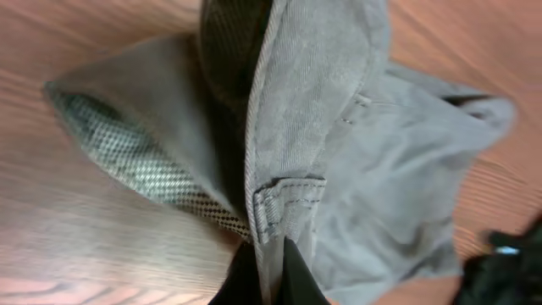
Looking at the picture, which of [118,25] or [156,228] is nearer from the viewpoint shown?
[118,25]

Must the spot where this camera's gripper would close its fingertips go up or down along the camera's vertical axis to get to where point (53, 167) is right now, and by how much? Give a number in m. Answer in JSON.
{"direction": "up", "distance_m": 0.023}

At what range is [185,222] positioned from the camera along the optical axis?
0.271m

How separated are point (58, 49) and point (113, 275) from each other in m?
0.200

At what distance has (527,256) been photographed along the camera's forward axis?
0.522 metres

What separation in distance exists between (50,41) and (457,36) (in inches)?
17.20

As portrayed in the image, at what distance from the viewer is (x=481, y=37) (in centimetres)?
37.1

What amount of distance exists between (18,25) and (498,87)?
0.565m

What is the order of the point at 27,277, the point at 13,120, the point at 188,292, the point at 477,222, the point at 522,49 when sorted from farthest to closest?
the point at 477,222, the point at 522,49, the point at 188,292, the point at 27,277, the point at 13,120

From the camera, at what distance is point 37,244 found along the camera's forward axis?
0.226m

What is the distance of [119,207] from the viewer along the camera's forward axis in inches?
9.60

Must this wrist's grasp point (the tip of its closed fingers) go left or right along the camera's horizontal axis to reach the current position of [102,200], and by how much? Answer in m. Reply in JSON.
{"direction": "left", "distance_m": 0.146}

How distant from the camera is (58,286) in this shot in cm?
24.0

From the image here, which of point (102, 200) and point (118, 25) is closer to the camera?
point (118, 25)

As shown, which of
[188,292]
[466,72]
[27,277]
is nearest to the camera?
[27,277]

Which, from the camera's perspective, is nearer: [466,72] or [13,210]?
[13,210]

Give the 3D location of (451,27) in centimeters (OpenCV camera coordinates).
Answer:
(22.8, -16.0, 34.5)

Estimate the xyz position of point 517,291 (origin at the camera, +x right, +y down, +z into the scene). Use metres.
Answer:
(0.455, 0.255, 0.505)

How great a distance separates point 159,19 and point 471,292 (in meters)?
0.642

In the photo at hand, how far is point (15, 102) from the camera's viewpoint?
0.650 feet

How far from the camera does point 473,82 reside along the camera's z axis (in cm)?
38.8

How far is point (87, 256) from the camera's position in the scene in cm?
24.3

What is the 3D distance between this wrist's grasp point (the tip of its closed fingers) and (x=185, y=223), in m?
0.199

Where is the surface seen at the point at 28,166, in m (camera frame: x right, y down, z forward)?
(-0.188, 0.010, 0.210)

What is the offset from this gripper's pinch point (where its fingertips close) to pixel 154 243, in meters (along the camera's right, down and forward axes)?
(-0.113, 0.053, 0.169)

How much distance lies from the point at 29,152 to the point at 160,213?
0.364ft
